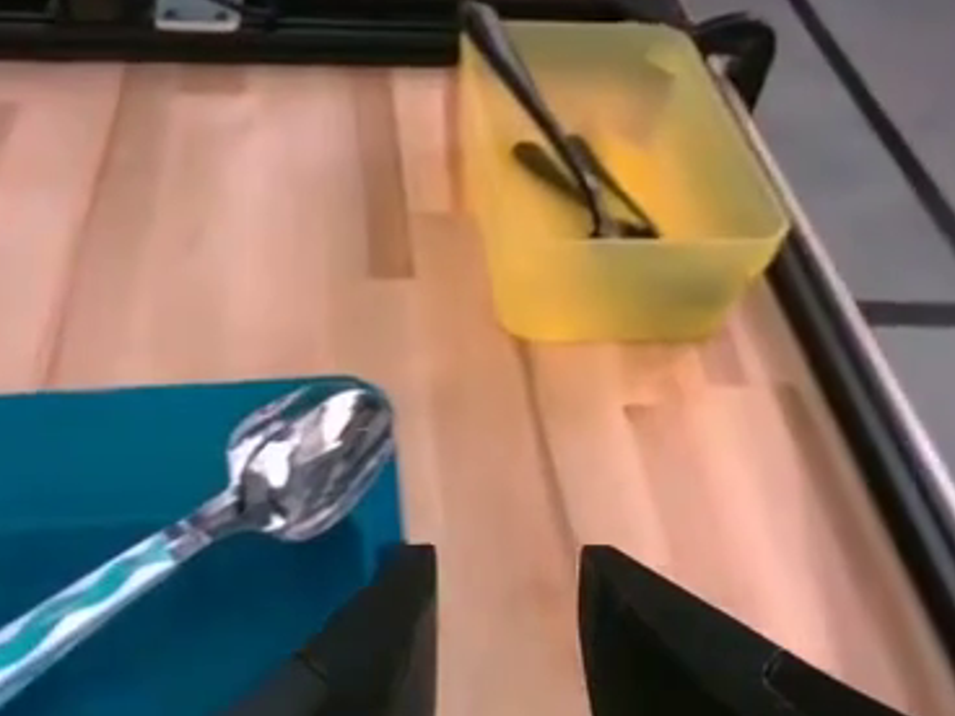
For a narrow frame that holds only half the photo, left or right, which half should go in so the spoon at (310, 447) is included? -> left
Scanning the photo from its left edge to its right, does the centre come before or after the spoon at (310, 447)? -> after
